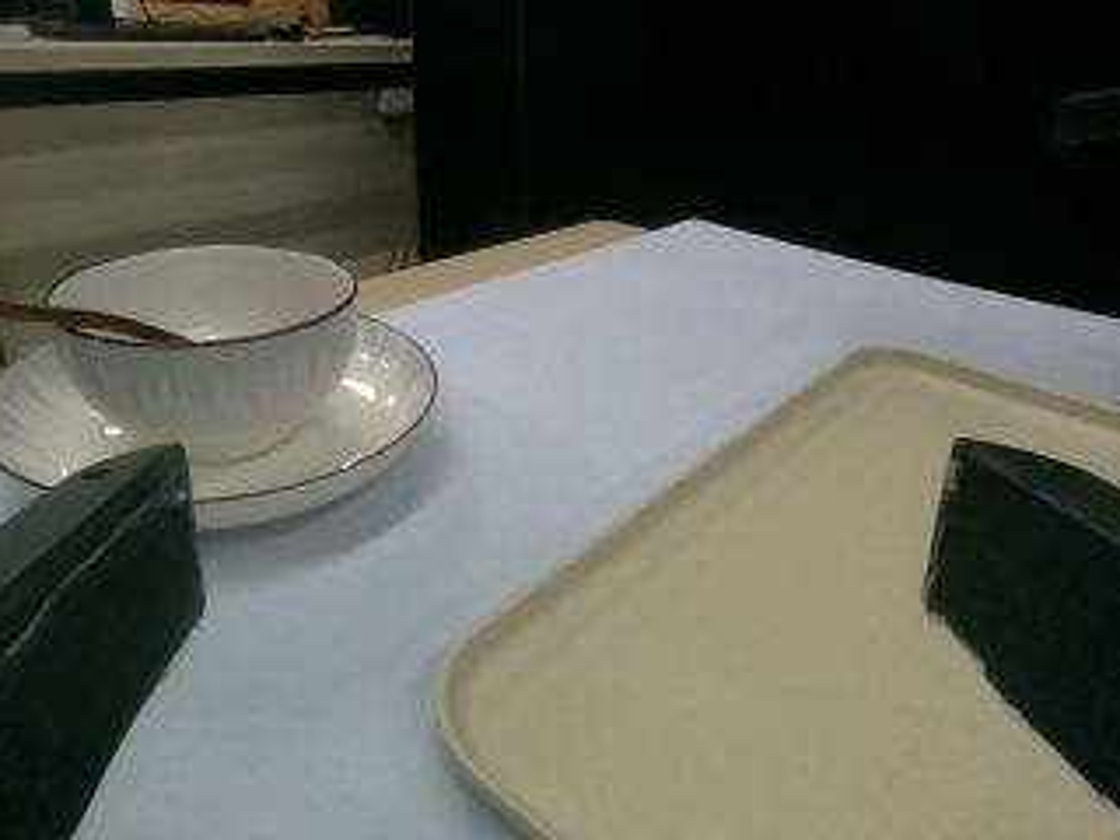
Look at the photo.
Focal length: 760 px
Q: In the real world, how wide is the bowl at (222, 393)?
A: I'd put it at 3.9 in.
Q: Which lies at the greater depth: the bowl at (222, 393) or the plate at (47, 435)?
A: That's the plate.
